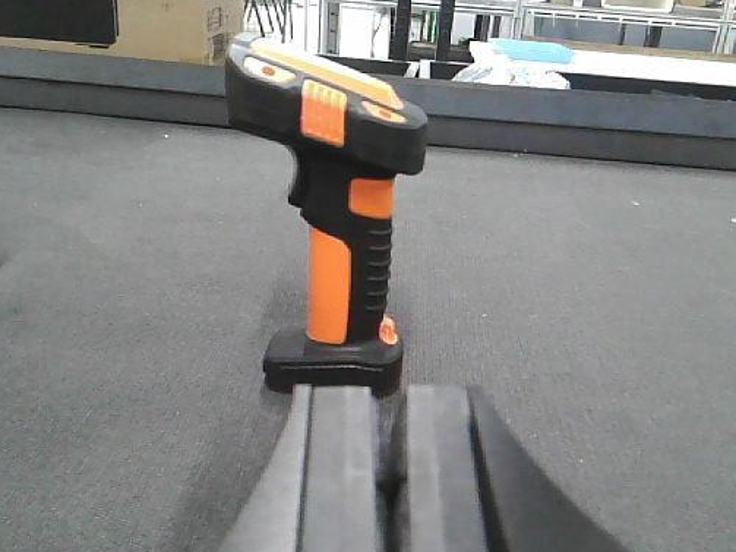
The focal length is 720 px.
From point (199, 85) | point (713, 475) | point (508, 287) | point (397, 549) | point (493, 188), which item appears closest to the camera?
point (397, 549)

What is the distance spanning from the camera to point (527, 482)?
0.09 meters

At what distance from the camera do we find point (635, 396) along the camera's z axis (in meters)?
0.43

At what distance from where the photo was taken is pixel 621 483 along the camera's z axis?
362 millimetres

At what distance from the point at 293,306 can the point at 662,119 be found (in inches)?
24.32

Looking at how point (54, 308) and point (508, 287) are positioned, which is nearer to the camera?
point (54, 308)

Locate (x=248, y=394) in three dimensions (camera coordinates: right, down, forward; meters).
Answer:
(-0.067, 0.067, 0.415)

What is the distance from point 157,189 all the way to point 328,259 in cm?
38.7

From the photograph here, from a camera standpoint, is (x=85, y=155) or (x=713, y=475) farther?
(x=85, y=155)

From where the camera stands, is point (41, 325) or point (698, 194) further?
point (698, 194)

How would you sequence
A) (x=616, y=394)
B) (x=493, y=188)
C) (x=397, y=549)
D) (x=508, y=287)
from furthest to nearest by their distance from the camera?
(x=493, y=188), (x=508, y=287), (x=616, y=394), (x=397, y=549)

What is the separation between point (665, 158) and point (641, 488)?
26.45 inches

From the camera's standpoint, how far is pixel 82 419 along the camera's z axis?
38.7cm

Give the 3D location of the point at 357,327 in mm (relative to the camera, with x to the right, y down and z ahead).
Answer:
(-6, 29, 406)

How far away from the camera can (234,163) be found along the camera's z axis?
82.0 centimetres

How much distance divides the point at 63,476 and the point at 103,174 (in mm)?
469

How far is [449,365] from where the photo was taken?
1.490 feet

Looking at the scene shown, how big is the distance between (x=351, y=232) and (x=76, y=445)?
17.3 centimetres

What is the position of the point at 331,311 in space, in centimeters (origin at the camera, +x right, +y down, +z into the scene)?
(-2.0, 2.0, 40.5)

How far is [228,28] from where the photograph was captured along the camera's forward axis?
1.09m

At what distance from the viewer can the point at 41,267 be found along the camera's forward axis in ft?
1.80

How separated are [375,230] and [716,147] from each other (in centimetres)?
70.4

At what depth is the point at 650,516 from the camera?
1.124ft
